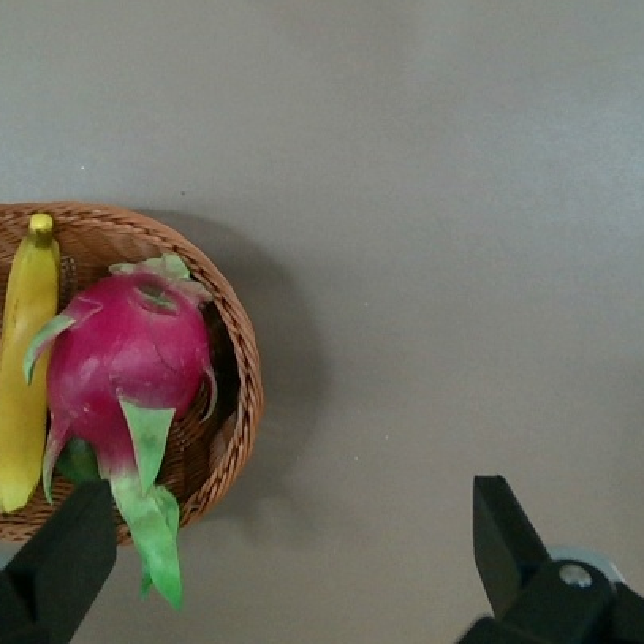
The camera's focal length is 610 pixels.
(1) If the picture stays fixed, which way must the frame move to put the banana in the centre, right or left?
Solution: Left.
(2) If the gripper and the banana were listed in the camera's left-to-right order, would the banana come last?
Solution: No.
